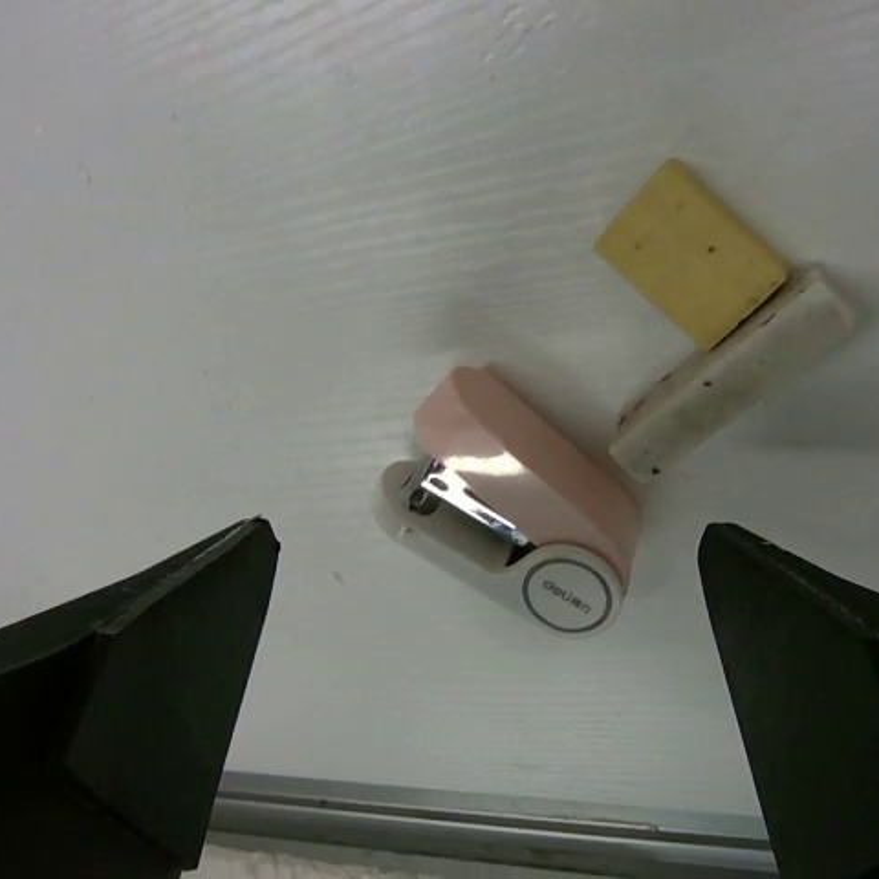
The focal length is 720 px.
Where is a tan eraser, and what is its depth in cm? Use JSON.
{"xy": [691, 251], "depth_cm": 13.9}
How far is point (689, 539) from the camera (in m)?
0.181
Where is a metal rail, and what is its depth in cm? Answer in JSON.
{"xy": [489, 813], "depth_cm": 25.3}
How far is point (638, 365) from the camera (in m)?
0.164
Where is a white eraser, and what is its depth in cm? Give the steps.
Pixel: (735, 365)
Edge pixels: (621, 466), (841, 290)
Size in pixels = √((841 - 621)² + (466 - 290)²) = 282 px
True size ≈ 5.4 cm
Distance = focal length × true size / size in pixels = 720 × 5.4 / 282 = 13.8 cm
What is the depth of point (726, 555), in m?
0.132
